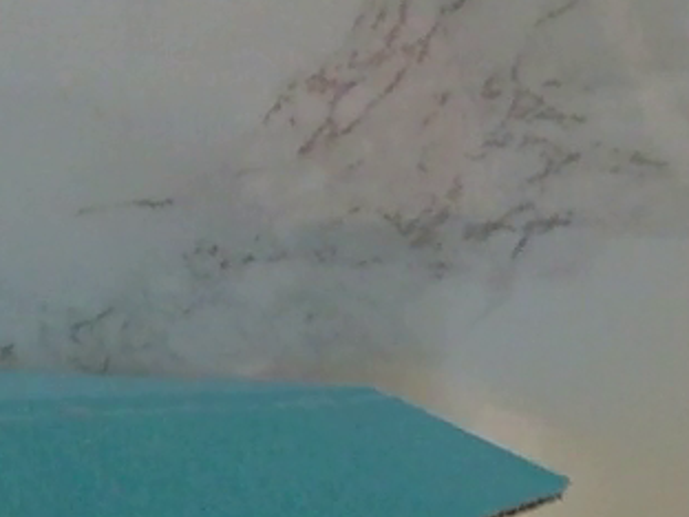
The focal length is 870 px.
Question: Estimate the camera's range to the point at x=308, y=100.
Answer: about 12.1 cm

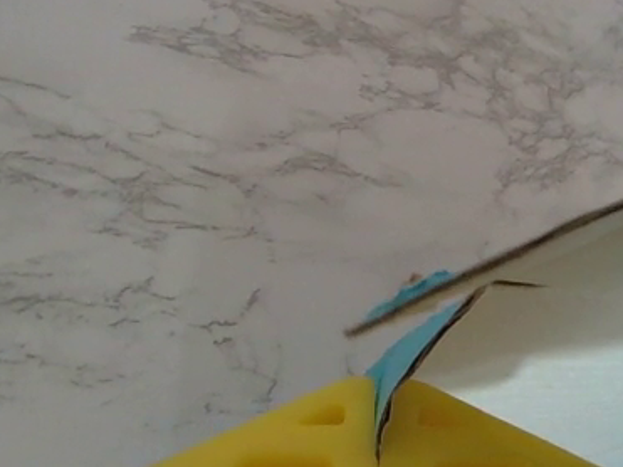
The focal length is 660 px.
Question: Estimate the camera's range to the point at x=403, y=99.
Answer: about 36.0 cm

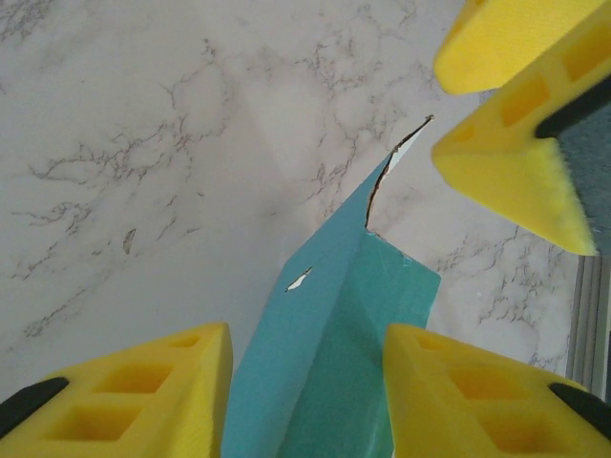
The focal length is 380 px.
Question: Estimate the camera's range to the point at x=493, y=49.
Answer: about 12.1 cm

